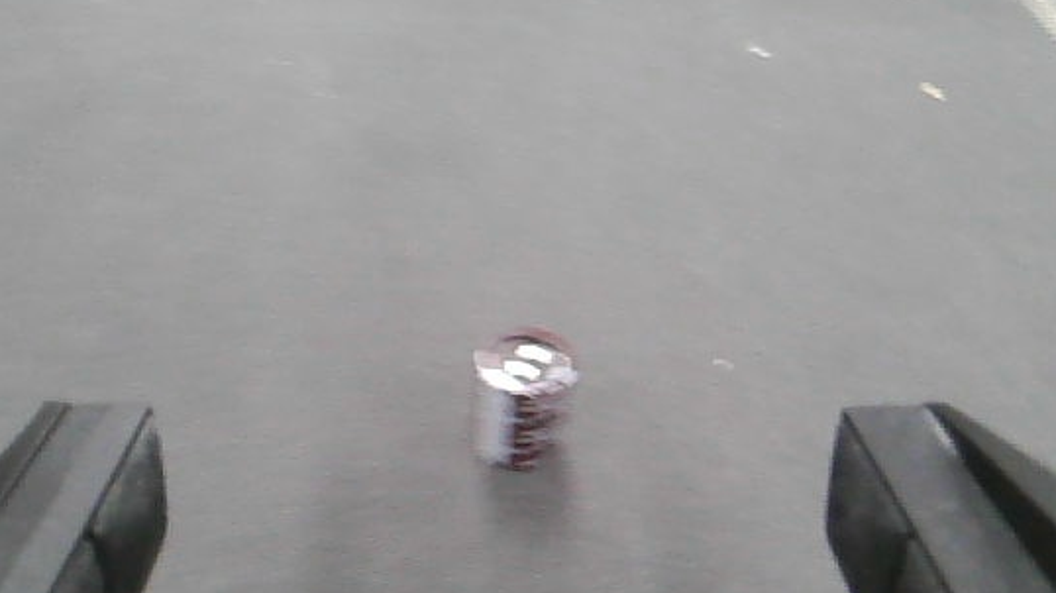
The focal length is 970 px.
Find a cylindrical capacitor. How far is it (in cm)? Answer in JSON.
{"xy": [527, 376], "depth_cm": 33.6}
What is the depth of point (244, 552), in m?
0.315
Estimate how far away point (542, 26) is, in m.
0.593
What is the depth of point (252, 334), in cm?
38.9
